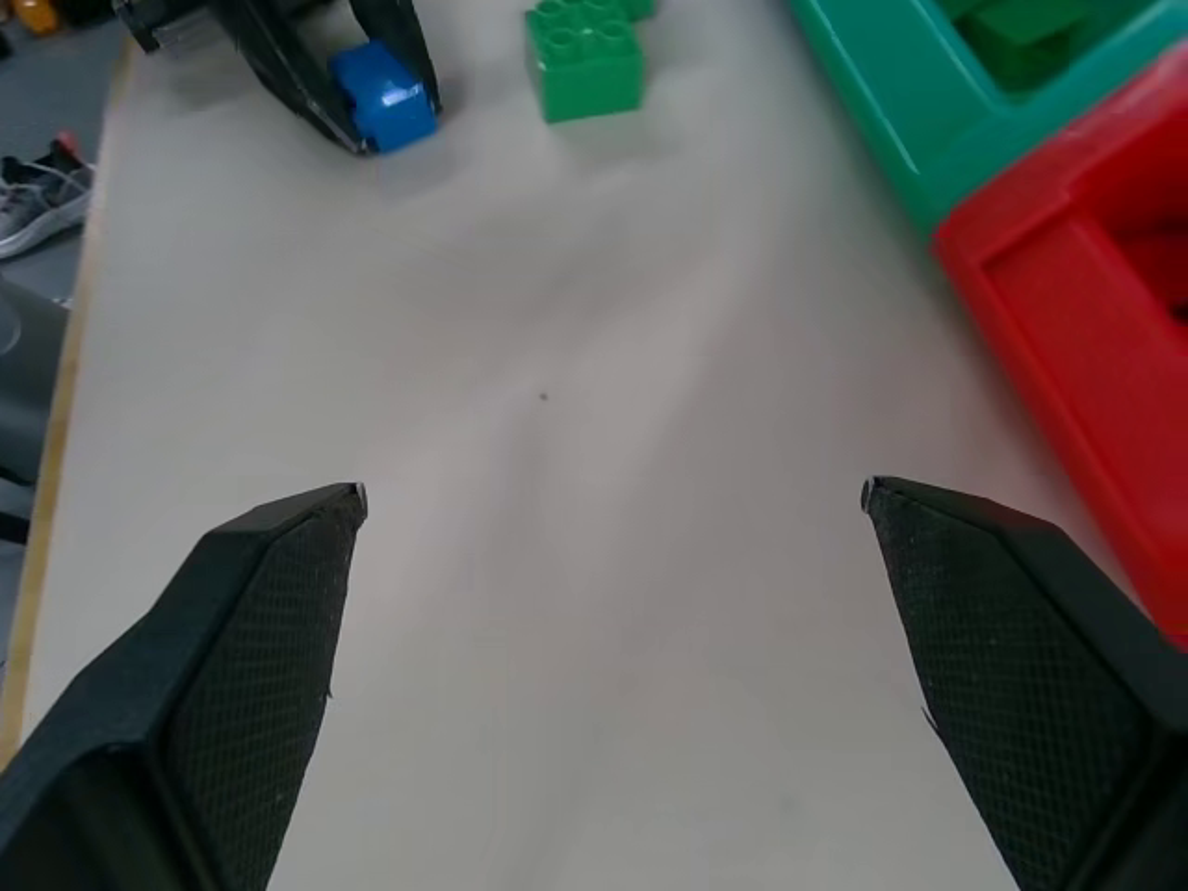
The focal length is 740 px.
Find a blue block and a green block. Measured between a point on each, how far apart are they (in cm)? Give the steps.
Blue block: pixel (394, 112), depth ≈ 21.6 cm
Green block: pixel (587, 64), depth ≈ 21.6 cm
Difference across the image ≈ 5.9 cm
Depth difference = 21.6 − 21.6 = 0.0 cm
Total distance = √(difference across the image² + depth difference²) = √(5.9² + 0.0²) = 5.9 cm
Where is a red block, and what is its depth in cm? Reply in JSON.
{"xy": [1066, 255], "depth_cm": 14.9}
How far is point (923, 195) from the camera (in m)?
0.174
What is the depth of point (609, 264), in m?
0.209
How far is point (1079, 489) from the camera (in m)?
0.149
